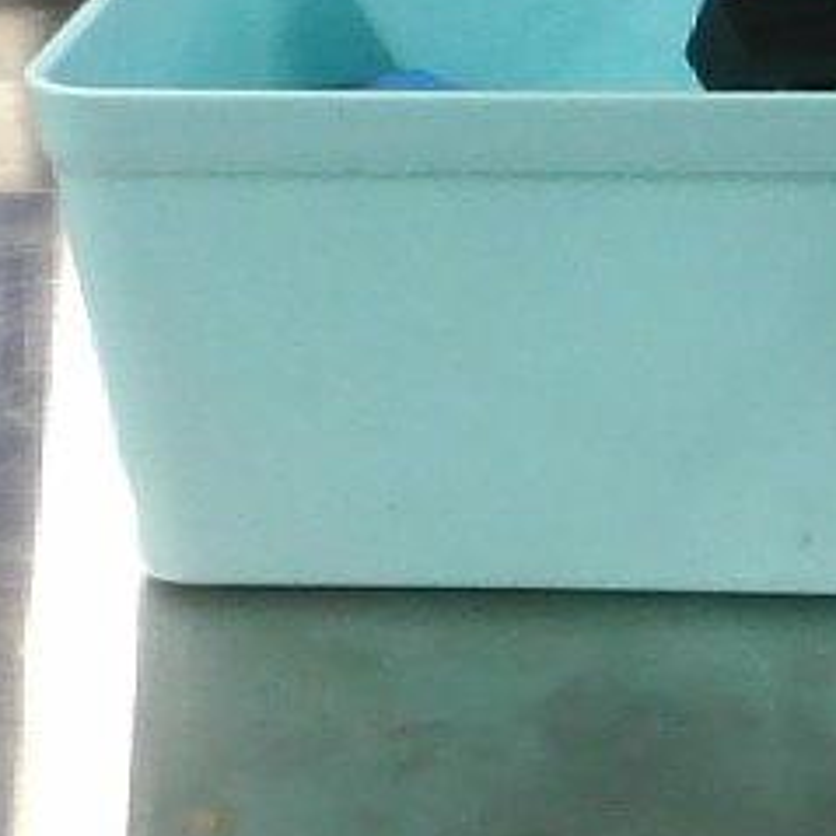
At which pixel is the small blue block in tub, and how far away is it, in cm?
(397, 75), 51.4 cm
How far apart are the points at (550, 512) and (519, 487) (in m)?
0.007
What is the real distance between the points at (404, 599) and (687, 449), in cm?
6.1
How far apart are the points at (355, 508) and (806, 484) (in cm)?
8.1
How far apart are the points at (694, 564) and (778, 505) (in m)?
0.020
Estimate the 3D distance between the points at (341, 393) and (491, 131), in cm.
5.7
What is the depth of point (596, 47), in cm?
50.7
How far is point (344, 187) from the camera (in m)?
0.283
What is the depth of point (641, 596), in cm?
31.8
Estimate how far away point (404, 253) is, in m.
0.290
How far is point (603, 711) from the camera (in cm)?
32.6
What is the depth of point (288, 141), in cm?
27.8
